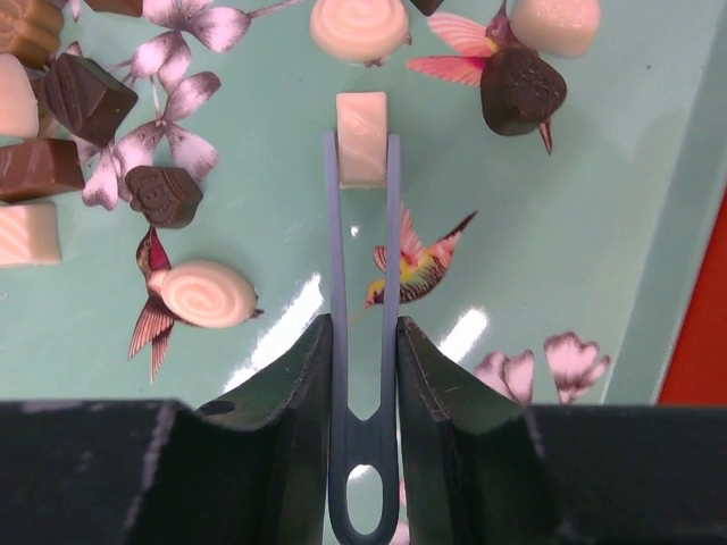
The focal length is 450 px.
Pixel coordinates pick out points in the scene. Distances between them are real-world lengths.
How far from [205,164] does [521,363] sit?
15.9 centimetres

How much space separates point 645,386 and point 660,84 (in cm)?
12.4

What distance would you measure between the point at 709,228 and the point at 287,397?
0.578ft

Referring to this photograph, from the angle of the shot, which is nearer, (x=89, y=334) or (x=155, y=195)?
(x=155, y=195)

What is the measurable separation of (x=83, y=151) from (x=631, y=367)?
0.248 meters

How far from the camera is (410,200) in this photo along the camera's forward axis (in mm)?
184

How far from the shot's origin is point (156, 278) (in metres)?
0.190

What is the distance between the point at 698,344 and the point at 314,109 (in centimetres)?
17.4

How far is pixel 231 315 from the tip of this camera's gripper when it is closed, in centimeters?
6.4

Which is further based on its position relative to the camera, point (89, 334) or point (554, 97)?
point (89, 334)

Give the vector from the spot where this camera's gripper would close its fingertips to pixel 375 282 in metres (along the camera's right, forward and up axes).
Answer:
(0.004, 0.039, 0.014)

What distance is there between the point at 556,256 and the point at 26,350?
23.5 centimetres

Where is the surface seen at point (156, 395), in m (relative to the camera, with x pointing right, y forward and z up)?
(-0.095, 0.197, -0.054)

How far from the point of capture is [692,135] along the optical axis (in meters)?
0.178

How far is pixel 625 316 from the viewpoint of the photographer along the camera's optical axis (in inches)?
7.46

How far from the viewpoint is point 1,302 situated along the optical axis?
7.60 inches

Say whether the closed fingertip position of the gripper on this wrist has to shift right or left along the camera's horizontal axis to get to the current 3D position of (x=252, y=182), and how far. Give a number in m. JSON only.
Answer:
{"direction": "left", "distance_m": 0.047}

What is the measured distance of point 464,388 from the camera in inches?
3.39

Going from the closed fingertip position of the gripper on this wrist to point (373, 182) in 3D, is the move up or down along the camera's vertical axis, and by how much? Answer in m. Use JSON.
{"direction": "up", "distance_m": 0.051}

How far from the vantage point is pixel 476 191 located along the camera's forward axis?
0.603 ft

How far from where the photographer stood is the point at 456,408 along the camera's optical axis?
0.246 feet

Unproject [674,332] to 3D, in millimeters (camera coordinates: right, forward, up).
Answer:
(122, 175, -23)

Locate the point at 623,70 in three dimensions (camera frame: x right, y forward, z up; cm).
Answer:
(10.3, 17.7, 8.3)

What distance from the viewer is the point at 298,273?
18.9 cm

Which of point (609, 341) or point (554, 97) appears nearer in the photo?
point (554, 97)
